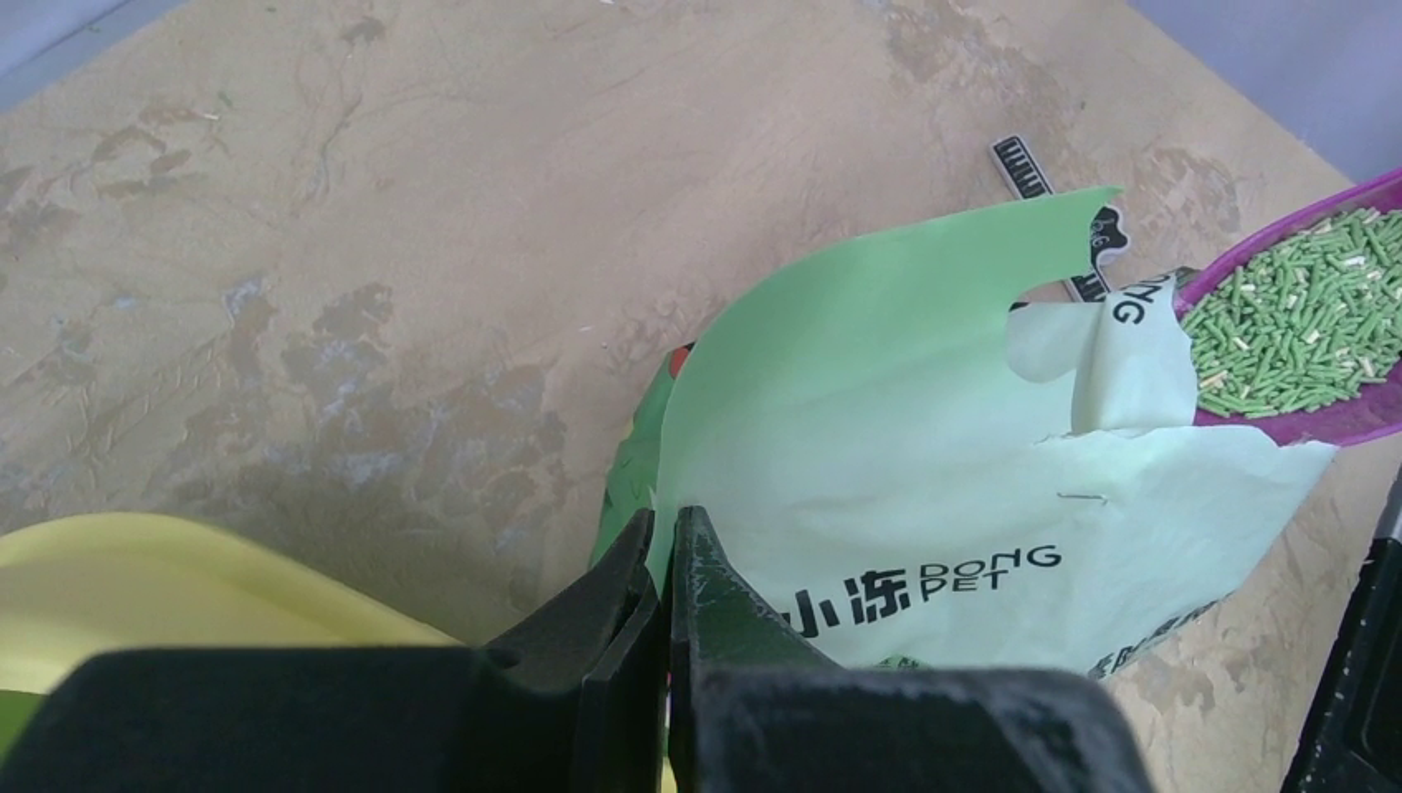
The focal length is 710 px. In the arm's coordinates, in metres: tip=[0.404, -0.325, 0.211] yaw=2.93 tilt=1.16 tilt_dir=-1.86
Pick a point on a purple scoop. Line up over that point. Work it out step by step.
Purple scoop: pixel (1359, 420)
Spot straight below the gripper: (619, 589)
Error right in the image: about 0.170 m
Error up in the image: about 0.028 m
Image right, in the arm's axes = (cos(yaw), sin(yaw)) = (cos(2.93), sin(2.93)) = (-0.978, 0.210)
Image up, in the arm's axes = (-sin(yaw), cos(yaw)) = (-0.210, -0.978)
Move = error right * image right + error up * image up = 0.170 * (-0.978, 0.210) + 0.028 * (-0.210, -0.978) = (-0.172, 0.008) m
Target = tip + move = (0.404, -0.325) + (-0.172, 0.008) = (0.232, -0.317) m
Length of the move = sqrt((-0.172)^2 + 0.008^2) = 0.172 m
Lined up before moving (within 0.02 m)? 0.172 >= 0.02, so no
